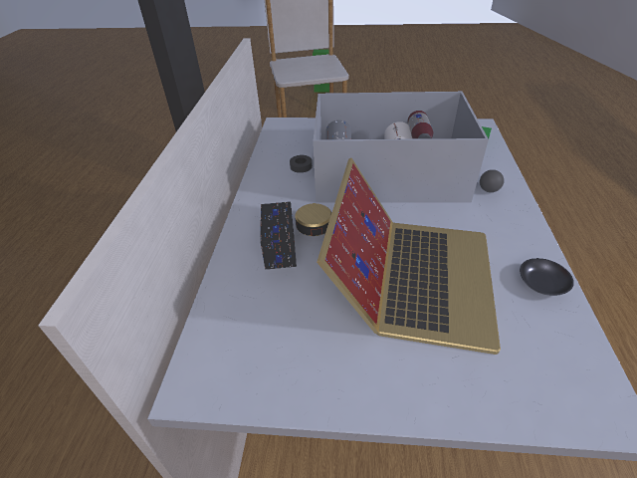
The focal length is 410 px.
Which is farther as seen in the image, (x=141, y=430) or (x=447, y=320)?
(x=447, y=320)

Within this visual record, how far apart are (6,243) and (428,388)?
2298 mm

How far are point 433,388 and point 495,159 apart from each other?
739 mm

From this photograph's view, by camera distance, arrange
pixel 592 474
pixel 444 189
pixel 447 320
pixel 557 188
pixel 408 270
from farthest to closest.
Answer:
pixel 557 188 > pixel 592 474 > pixel 444 189 > pixel 408 270 > pixel 447 320

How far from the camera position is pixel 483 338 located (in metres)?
0.694

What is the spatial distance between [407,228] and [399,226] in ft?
0.060

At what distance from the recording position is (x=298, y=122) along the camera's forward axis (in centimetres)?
134.1

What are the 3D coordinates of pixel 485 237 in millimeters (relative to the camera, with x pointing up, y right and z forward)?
(3, 361, 881)

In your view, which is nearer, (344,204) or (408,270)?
(344,204)

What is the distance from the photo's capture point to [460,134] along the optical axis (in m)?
1.070

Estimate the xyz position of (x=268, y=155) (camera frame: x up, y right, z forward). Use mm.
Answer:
(243, -147, 1190)

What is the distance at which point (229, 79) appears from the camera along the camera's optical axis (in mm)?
1039

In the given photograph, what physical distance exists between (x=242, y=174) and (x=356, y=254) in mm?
583

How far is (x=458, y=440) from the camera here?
58.5 centimetres

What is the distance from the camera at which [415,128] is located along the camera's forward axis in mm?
985

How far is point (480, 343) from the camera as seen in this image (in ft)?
2.254

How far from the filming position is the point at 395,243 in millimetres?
875
